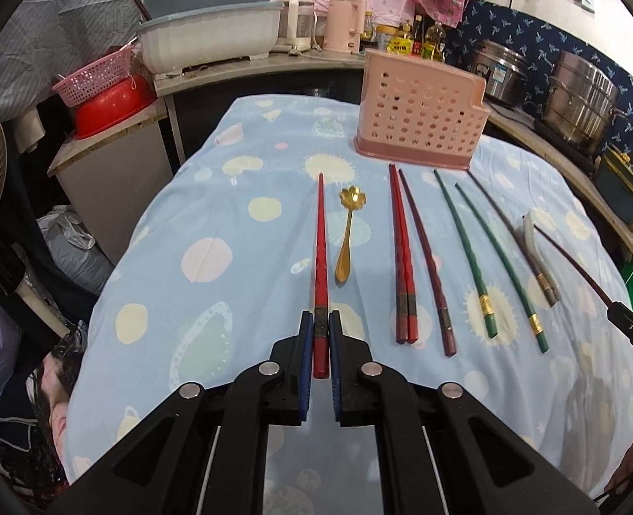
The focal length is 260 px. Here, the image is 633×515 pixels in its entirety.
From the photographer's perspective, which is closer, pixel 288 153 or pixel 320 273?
pixel 320 273

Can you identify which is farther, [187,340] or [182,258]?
[182,258]

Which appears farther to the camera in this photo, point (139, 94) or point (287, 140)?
point (139, 94)

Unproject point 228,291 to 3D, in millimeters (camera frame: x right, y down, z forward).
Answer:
(-66, 26, 187)

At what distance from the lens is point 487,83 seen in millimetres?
677

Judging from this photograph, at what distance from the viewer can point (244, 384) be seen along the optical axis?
6.6cm

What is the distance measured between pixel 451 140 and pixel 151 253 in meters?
0.388

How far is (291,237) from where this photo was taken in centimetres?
22.8

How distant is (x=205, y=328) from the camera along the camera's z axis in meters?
0.165

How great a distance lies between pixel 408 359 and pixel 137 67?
93.3 cm

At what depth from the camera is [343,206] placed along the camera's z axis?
0.259 m

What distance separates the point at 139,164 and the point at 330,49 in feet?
2.644

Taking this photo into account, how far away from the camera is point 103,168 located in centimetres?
46.3

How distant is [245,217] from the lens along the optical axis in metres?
0.238

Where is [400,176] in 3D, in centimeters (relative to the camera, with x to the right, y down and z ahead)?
(10.5, -10.2, 30.5)

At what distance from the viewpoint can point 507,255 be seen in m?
0.234

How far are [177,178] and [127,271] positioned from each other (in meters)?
0.141
